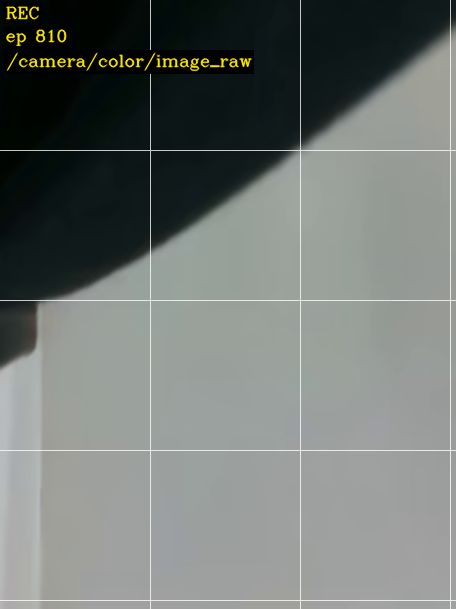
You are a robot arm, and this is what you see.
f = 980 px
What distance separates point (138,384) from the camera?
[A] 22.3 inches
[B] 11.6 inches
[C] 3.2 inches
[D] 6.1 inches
[A]
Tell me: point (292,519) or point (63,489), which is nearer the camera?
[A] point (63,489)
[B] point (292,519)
[B]
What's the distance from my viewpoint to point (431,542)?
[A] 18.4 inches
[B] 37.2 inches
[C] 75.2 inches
[A]
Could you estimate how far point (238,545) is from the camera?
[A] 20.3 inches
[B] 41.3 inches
[A]
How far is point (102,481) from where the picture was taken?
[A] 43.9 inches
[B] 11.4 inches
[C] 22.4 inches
[C]
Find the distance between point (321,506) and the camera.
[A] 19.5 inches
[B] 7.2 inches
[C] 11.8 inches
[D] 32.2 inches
[A]
